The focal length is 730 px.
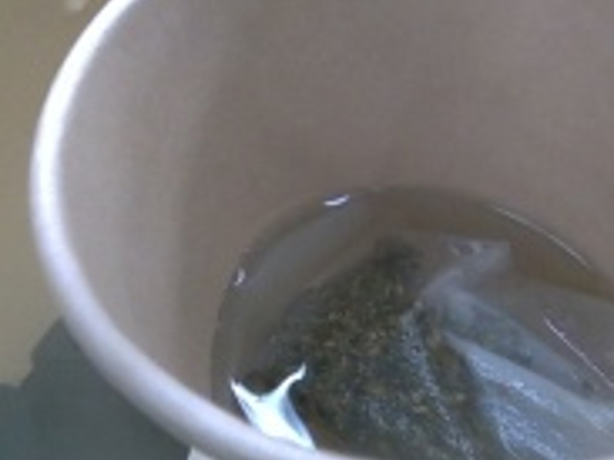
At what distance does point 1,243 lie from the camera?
143 mm

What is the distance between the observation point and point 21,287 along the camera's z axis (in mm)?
154

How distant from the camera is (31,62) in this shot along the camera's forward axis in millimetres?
118

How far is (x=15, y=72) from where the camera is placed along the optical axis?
11.9cm

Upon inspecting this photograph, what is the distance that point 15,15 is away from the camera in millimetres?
112

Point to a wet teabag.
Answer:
[441, 364]

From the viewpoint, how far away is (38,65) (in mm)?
120
